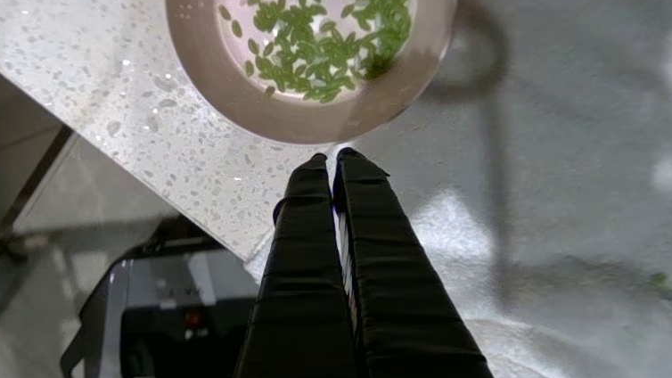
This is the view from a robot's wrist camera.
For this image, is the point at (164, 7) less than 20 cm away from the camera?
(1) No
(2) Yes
1
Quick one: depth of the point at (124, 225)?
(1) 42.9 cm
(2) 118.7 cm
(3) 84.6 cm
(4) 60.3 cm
2
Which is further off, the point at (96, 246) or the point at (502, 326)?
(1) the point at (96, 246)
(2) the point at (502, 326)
1
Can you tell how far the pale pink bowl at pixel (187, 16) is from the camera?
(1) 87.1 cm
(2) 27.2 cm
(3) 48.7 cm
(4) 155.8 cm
2
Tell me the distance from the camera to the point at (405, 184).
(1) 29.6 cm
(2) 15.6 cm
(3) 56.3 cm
1
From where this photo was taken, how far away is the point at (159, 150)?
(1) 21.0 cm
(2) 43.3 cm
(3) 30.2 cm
3
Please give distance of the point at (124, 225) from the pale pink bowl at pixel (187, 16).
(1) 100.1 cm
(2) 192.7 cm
1
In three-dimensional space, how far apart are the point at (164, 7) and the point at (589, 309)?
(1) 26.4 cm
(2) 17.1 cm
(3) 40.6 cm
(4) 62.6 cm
1
